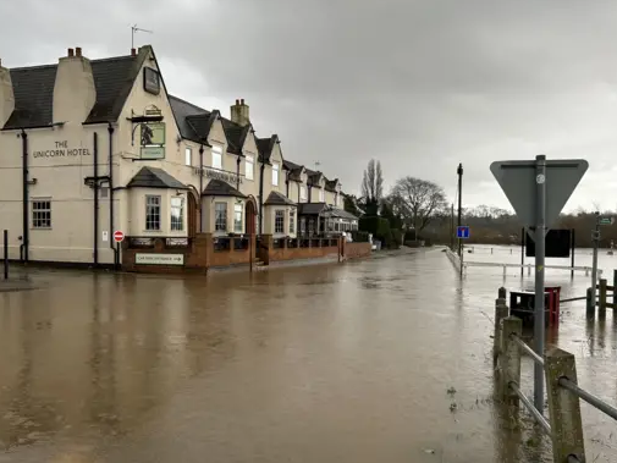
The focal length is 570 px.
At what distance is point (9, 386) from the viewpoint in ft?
22.4

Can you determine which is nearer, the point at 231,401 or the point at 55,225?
the point at 231,401

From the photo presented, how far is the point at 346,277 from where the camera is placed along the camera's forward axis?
27.3 m

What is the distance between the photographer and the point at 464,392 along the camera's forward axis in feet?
23.6

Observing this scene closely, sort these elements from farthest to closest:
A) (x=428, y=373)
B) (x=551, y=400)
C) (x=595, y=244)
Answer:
(x=595, y=244), (x=428, y=373), (x=551, y=400)

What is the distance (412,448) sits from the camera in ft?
17.2

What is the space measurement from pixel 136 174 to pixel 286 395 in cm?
2379

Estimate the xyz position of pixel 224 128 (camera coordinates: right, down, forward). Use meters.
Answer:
(-6.13, -7.43, 41.17)

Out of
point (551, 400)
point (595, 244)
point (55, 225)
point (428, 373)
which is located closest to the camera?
point (551, 400)

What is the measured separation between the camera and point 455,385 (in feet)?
24.7

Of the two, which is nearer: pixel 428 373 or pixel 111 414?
pixel 111 414

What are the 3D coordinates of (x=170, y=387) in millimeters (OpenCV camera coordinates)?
(-1753, 1986, 7053)

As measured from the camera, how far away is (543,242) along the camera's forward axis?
219 inches

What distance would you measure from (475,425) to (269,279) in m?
19.4

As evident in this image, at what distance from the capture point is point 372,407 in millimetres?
6445

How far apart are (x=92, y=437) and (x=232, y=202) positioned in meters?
30.3

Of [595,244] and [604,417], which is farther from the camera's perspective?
[595,244]

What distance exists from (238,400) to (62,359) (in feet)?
11.1

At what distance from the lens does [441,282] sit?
996 inches

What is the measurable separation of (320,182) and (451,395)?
181 ft

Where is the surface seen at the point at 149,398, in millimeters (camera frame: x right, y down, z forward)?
(-1882, 1984, 6565)

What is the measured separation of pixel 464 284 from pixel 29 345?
19.2 m

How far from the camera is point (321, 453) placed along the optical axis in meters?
5.04
